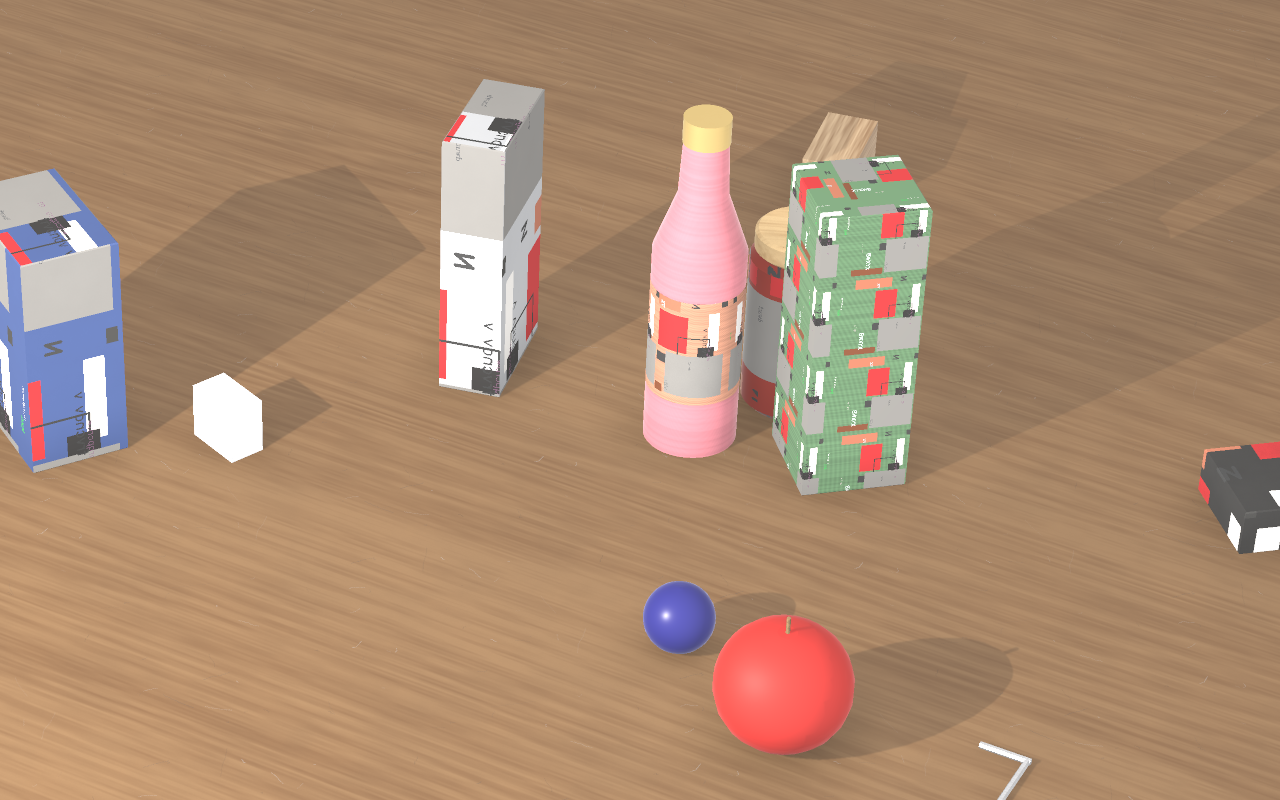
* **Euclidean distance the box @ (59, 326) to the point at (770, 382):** 0.45 m
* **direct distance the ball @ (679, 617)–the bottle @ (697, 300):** 0.23 m
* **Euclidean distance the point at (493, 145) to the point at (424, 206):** 0.30 m
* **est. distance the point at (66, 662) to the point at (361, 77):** 0.73 m
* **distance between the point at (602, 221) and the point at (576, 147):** 0.11 m
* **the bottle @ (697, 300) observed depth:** 2.17 m
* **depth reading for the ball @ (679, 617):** 2.04 m
